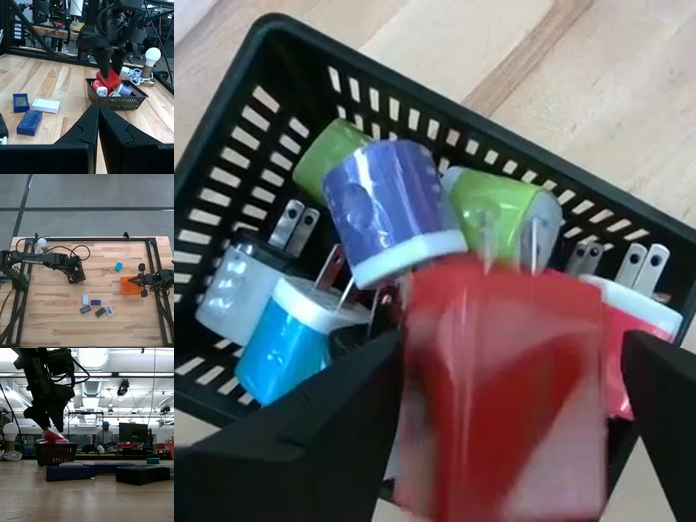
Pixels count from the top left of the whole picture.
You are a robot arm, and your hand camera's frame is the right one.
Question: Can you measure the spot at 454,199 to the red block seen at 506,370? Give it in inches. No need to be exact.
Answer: 3

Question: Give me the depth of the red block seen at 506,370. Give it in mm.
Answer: 92

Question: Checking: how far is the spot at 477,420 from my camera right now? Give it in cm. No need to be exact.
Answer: 9

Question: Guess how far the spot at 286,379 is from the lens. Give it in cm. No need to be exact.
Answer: 14

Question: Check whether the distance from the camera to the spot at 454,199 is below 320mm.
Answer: yes

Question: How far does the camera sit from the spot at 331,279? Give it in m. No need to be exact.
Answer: 0.16

